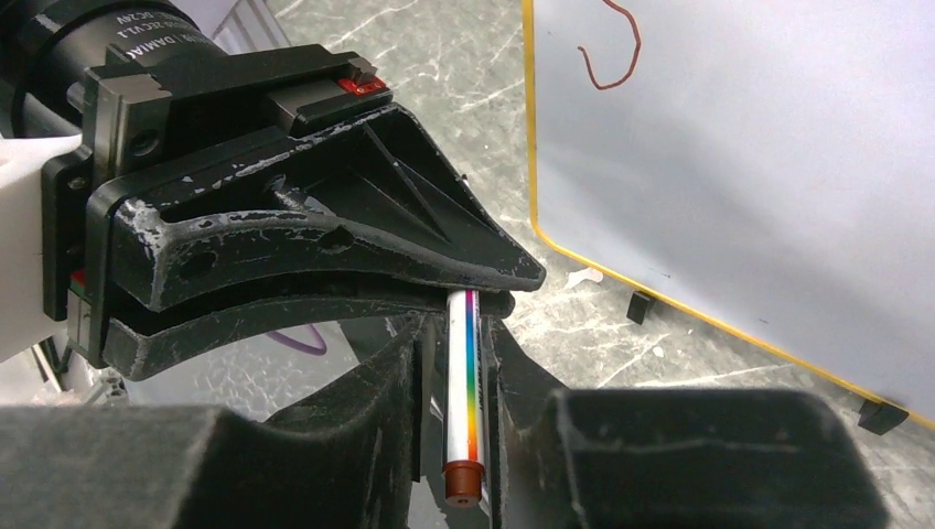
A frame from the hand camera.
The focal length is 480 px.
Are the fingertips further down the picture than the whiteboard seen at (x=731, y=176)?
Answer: Yes
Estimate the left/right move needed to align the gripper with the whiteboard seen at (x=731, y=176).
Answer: 138 mm to the right
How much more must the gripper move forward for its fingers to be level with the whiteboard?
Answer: Approx. 112 mm
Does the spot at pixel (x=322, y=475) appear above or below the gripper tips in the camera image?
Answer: Below
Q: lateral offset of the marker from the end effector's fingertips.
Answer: 3 mm to the right
